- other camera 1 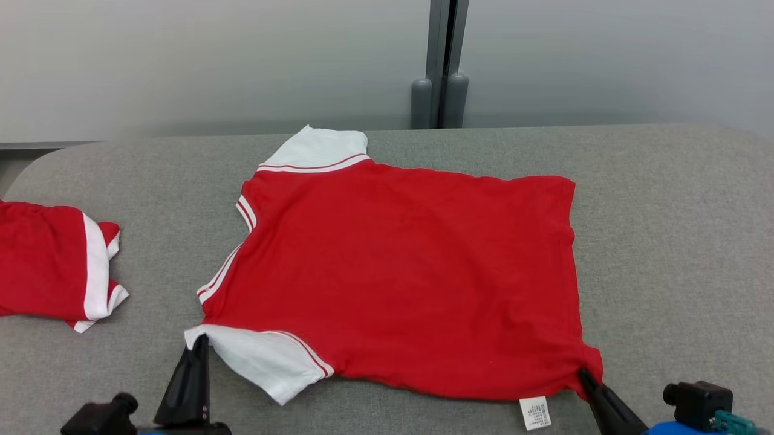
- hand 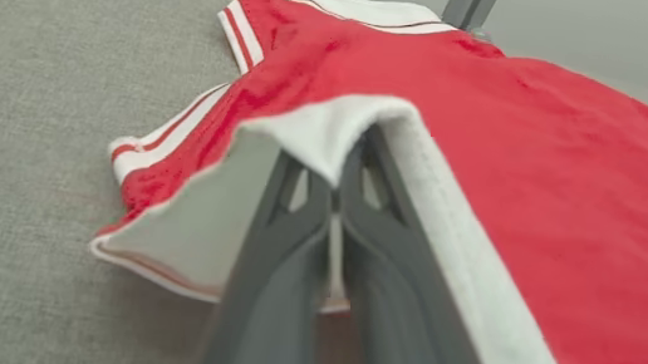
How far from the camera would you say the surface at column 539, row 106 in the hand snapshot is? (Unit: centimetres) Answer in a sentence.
From the lens, the surface at column 539, row 106 in the hand snapshot is about 38 centimetres away.
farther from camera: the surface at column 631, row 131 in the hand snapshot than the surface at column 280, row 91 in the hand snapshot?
Yes
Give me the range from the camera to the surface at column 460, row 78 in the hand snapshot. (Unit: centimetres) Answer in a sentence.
The surface at column 460, row 78 in the hand snapshot appears at a camera distance of 38 centimetres.
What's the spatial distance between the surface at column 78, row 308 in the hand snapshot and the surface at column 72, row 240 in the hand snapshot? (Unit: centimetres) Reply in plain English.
Straight-line distance, the surface at column 78, row 308 in the hand snapshot to the surface at column 72, row 240 in the hand snapshot: 3 centimetres.
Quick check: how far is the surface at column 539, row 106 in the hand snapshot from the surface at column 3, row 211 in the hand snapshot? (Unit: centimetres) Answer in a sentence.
The direct distance between the surface at column 539, row 106 in the hand snapshot and the surface at column 3, row 211 in the hand snapshot works out to 30 centimetres.
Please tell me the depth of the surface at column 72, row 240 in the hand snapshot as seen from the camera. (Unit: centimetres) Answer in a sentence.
In camera coordinates, the surface at column 72, row 240 in the hand snapshot has a depth of 22 centimetres.
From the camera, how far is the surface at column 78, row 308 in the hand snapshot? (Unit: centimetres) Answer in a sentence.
The range from the camera to the surface at column 78, row 308 in the hand snapshot is 21 centimetres.
